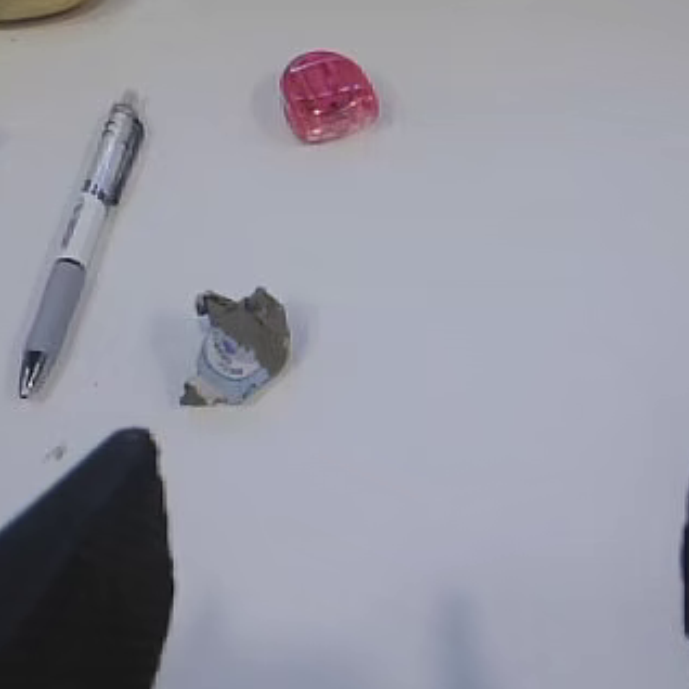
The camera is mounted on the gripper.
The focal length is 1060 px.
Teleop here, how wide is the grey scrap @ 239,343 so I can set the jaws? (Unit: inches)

Just about 1.3in.

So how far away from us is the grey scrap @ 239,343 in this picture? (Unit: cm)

It's roughly 36.4cm from the lens.

